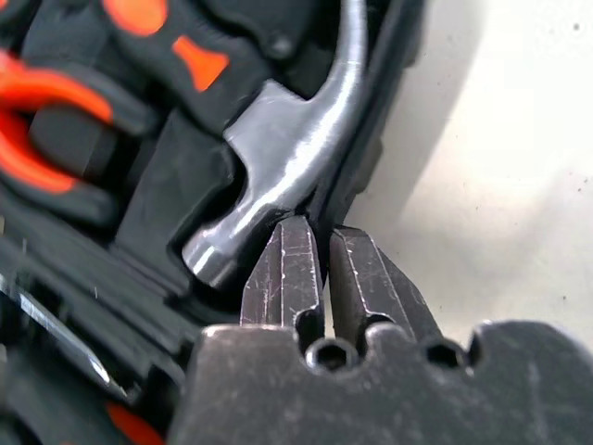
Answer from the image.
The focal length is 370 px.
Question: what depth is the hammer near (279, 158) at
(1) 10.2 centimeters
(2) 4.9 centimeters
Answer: (1)

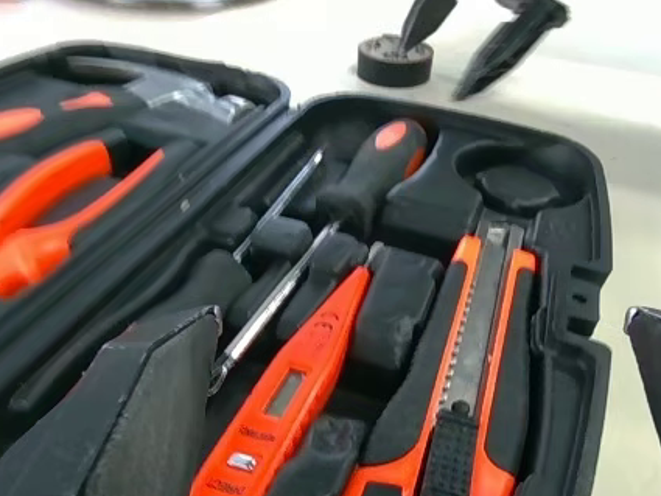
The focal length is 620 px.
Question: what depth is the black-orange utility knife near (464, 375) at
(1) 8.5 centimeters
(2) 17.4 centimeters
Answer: (2)

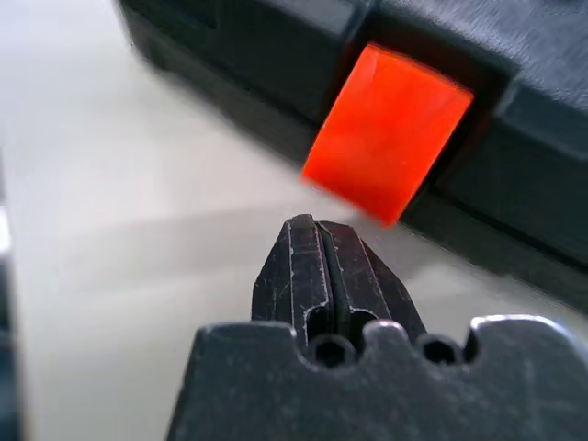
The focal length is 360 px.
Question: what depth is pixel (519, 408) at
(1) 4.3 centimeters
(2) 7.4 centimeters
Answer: (1)

